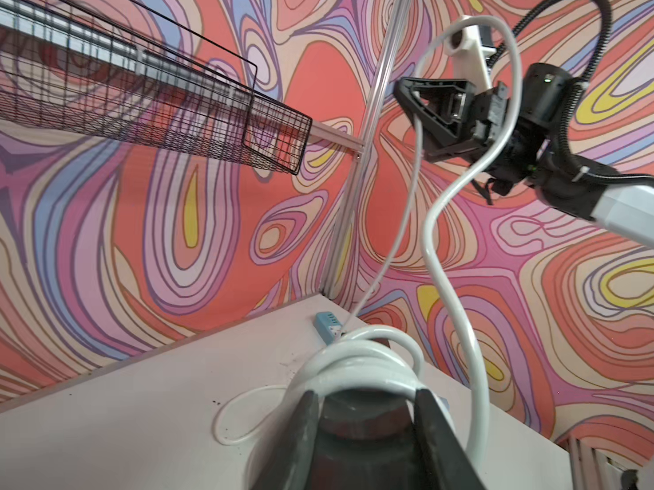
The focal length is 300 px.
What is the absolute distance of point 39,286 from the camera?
46.2 cm

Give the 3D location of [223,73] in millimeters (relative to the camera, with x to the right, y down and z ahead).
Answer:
(-177, -281, 543)

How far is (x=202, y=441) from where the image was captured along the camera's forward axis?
1.478ft

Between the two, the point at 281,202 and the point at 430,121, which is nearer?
the point at 430,121

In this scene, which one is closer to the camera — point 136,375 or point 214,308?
point 136,375

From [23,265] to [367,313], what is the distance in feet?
2.42

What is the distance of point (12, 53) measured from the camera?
0.37m

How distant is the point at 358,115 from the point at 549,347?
73.2 centimetres

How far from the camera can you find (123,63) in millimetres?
401

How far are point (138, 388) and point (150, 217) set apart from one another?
0.26m

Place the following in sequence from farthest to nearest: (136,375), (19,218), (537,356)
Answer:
(537,356) → (136,375) → (19,218)

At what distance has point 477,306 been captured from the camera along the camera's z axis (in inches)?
28.20

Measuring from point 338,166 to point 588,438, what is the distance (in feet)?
2.82

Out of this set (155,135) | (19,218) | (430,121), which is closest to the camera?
(430,121)

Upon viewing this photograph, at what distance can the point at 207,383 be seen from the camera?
547mm

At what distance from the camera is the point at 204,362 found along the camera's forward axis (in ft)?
1.94

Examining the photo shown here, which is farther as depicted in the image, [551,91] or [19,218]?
[19,218]

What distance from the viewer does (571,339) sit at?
0.60 metres

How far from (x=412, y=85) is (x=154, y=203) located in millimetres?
452

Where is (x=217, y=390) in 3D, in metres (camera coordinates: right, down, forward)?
(-0.182, 0.233, 0.538)

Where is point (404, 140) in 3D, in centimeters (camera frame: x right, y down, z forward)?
(22.0, -27.5, 81.1)

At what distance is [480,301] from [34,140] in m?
0.84

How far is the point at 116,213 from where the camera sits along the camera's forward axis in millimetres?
502
